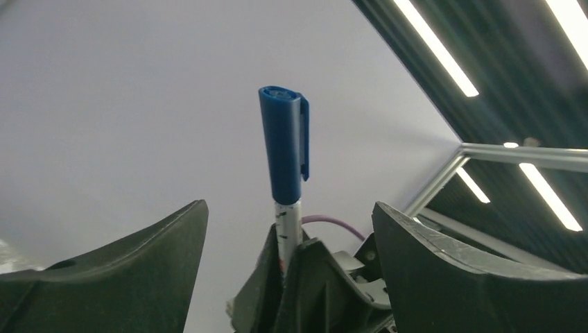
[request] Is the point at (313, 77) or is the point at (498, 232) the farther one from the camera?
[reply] point at (498, 232)
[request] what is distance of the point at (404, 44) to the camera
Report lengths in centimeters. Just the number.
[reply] 281
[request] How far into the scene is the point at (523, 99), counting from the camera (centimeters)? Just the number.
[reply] 234
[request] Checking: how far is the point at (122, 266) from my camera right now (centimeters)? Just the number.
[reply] 7
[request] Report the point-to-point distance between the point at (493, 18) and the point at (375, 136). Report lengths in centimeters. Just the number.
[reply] 194
